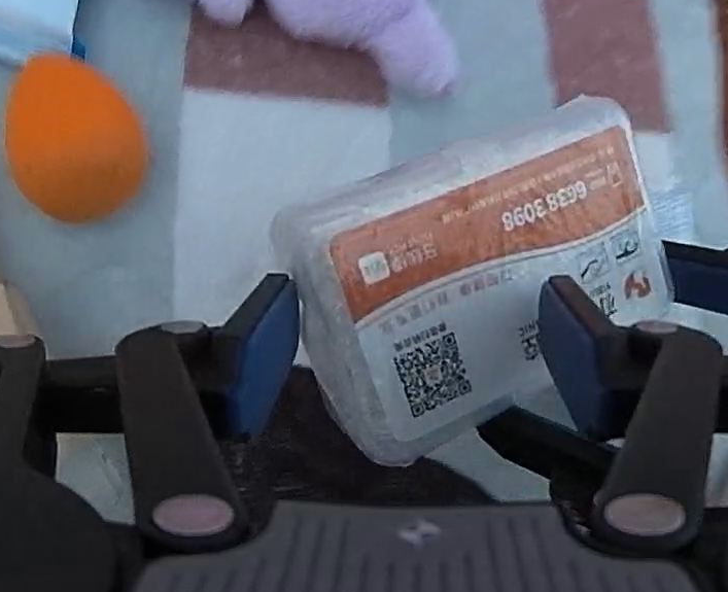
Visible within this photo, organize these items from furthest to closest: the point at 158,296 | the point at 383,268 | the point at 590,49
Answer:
the point at 590,49 → the point at 158,296 → the point at 383,268

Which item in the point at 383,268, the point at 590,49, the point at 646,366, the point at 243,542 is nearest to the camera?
the point at 243,542

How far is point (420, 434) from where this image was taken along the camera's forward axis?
15.5cm

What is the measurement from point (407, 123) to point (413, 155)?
12mm

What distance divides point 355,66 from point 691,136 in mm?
144

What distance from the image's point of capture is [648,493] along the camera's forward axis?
0.066 metres

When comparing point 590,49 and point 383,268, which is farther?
point 590,49

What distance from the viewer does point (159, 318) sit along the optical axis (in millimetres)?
222

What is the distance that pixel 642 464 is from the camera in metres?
0.072

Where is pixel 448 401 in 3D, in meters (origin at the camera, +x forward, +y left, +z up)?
(0.155, -0.017, -0.022)

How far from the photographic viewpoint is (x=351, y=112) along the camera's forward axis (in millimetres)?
248

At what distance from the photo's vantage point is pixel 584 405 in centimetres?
11.4

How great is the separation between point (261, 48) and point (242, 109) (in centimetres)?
2.2

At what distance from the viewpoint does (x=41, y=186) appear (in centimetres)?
19.1

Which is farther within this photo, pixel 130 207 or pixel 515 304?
pixel 130 207

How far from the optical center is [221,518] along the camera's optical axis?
67 millimetres

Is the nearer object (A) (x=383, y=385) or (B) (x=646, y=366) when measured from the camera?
(B) (x=646, y=366)

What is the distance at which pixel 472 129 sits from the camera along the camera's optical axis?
260 millimetres

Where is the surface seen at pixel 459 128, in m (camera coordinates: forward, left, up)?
(0.259, -0.033, 0.058)

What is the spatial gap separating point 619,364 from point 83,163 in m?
0.147

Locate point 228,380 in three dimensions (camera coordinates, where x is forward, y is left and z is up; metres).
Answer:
(0.103, 0.018, -0.012)

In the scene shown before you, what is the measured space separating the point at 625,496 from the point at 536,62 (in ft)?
0.770
